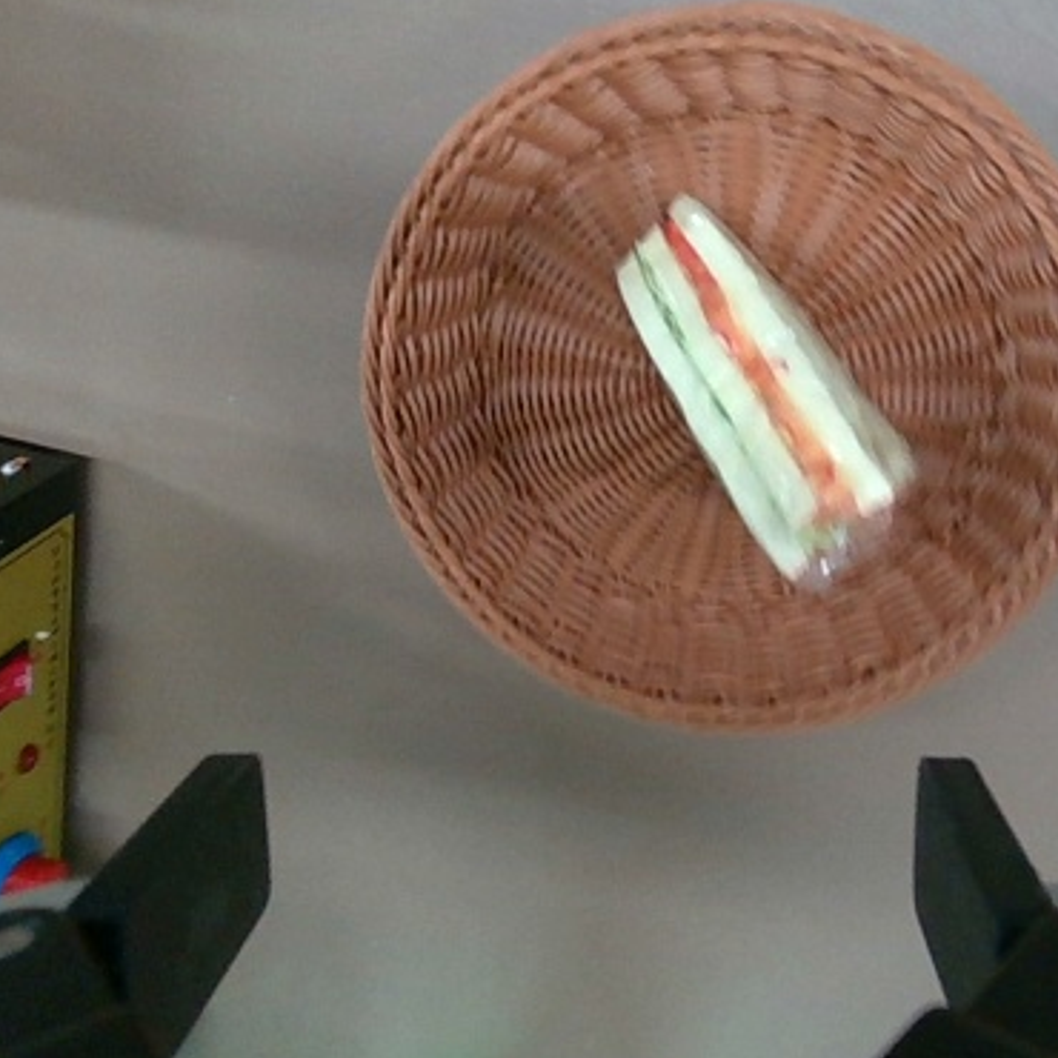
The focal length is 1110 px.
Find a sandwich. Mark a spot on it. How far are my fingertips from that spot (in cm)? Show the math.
Where the fingertips would meet: at (600, 773), depth ≈ 16.3 cm
Sandwich: at (810, 461), depth ≈ 36.8 cm
Forward = object depth - fingertip depth = 36.8 - 16.3 = 20.5 cm
Right of the fingertips ≈ 5.4 cm
Down from the fingertips ≈ -3.8 cm
Straight-line distance = √(forward² + right² + down²) = √(20.5² + 5.4² + (-3.8)²) = 21.5 cm
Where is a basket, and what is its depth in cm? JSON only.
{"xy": [556, 496], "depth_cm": 49.2}
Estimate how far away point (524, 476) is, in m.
0.492
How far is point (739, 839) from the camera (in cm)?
55.4
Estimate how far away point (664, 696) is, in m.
0.474
